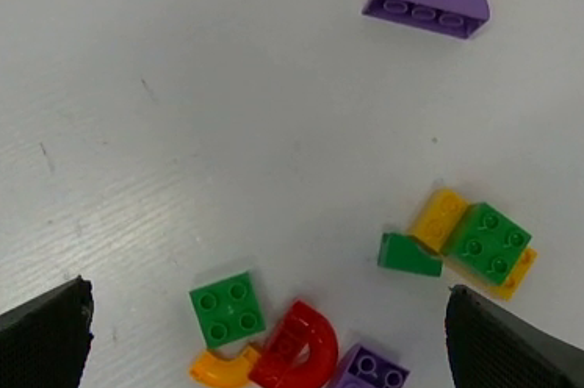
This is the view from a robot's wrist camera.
> Along the approach axis only, how far from the fingertips to the red arch (centimetres)? Digits only.
7.4
> Which side of the fingers is the red arch on, and how far over (centimetres)? Digits only. Count right as positive.
+0.8
